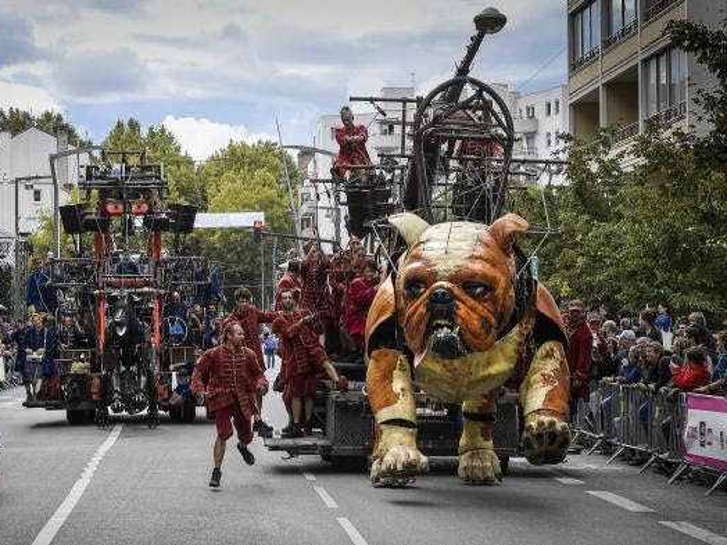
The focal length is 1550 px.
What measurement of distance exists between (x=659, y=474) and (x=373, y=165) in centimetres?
542

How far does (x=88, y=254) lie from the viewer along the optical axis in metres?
28.2

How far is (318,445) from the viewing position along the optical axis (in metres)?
18.6

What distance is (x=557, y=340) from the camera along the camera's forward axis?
14.4 meters

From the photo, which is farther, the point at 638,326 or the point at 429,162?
the point at 638,326

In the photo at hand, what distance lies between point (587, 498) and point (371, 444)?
3.08 m

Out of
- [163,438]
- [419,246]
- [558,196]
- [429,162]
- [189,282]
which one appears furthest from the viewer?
[558,196]

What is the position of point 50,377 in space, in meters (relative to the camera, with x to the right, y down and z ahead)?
(-5.42, 1.83, 26.81)

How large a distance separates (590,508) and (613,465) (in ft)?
17.4

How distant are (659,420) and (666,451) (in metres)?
0.48

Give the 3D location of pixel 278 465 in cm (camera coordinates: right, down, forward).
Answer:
(-109, 246, 1976)

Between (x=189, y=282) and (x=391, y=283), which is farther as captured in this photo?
(x=189, y=282)

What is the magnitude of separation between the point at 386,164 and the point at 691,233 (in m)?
10.9

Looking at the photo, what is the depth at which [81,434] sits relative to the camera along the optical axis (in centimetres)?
2512

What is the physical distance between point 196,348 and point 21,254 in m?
42.9

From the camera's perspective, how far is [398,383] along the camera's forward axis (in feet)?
47.3

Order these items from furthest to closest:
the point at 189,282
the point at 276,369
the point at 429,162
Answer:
the point at 276,369
the point at 189,282
the point at 429,162

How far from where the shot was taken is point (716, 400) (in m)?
17.3

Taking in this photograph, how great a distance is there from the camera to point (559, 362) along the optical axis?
14.2 m

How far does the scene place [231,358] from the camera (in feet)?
57.6

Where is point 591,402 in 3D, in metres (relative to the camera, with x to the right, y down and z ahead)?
(3.38, 1.93, 23.11)

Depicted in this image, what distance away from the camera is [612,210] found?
3636cm
